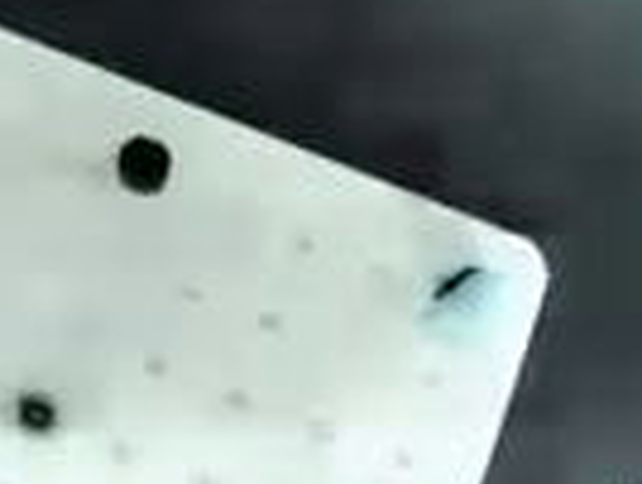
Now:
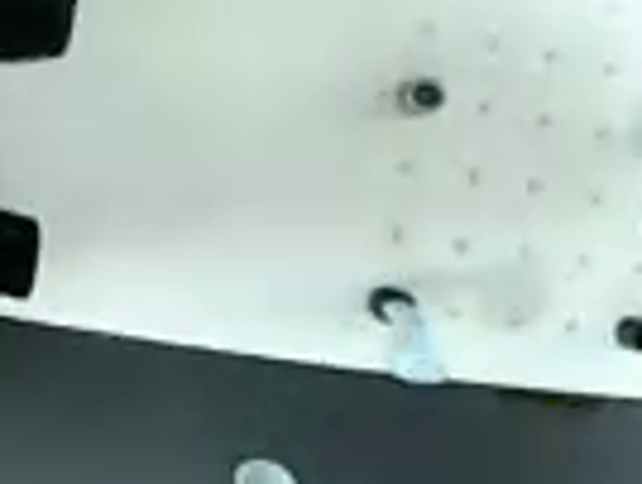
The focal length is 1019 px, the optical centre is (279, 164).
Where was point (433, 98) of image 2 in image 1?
[55, 418]
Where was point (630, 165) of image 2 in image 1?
out of view
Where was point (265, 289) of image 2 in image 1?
out of view
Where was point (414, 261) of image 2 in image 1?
out of view
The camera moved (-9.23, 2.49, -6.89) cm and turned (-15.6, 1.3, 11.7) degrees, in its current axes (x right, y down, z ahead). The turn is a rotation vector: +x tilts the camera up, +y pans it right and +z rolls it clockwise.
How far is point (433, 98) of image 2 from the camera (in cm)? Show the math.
Match in image 1: (55, 418)
Lens distortion: too large to triangulate
Depth ~ 28.7 cm
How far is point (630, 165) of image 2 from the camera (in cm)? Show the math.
Match in image 1: out of view, so can't triangulate
Depth ~ 30.1 cm
